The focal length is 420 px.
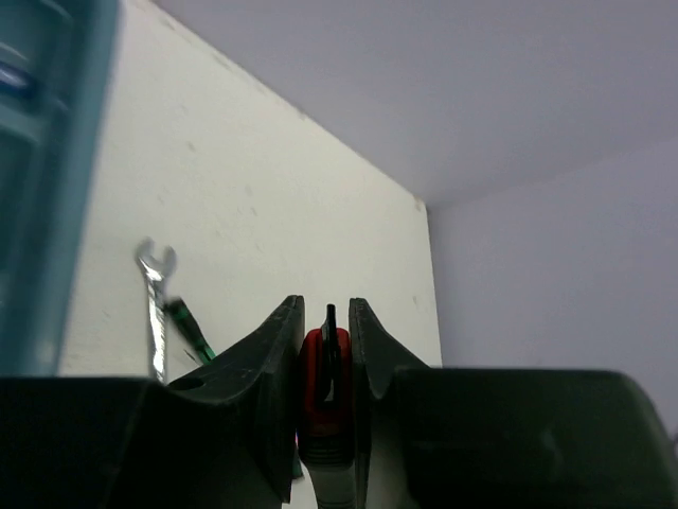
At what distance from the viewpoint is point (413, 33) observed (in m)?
0.531

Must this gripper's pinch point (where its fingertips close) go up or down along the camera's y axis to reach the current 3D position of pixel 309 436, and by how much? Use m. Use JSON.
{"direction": "down", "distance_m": 0.029}

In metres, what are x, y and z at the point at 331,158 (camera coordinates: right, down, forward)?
(-0.018, -0.172, 0.703)

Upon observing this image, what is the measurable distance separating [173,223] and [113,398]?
0.428 m

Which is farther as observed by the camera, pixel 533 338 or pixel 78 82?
pixel 533 338

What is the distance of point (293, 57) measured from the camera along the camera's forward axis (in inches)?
22.15

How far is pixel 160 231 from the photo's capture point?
1.363ft

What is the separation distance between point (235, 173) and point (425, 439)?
51.8 centimetres

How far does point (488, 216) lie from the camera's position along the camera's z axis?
94.8cm

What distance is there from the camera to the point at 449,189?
929 millimetres

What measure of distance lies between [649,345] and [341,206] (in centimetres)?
58.9

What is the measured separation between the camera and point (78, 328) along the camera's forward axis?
13.25 inches

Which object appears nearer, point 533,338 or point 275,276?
point 275,276

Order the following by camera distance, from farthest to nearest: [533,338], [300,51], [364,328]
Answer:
[533,338], [300,51], [364,328]

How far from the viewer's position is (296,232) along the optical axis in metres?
0.587

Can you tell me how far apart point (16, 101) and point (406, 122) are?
0.540 meters

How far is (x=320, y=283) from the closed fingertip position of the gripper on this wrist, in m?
0.455

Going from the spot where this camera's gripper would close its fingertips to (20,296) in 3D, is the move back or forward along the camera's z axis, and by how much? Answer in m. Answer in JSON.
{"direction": "forward", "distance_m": 0.102}

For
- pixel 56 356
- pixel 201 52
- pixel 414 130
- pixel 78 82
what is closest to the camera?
pixel 56 356

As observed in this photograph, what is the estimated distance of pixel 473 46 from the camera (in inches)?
21.82

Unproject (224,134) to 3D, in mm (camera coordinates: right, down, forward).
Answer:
(-147, -157, 516)

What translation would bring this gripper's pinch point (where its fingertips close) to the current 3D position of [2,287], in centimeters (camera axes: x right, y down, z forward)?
(-20.8, 0.1, 10.8)

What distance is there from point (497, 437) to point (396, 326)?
29.08 inches

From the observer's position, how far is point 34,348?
0.772ft

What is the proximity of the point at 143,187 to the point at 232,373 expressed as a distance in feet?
1.272

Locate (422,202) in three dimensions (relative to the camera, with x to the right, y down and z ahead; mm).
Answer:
(191, -138, 984)

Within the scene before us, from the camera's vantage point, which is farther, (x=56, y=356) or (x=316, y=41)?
(x=316, y=41)
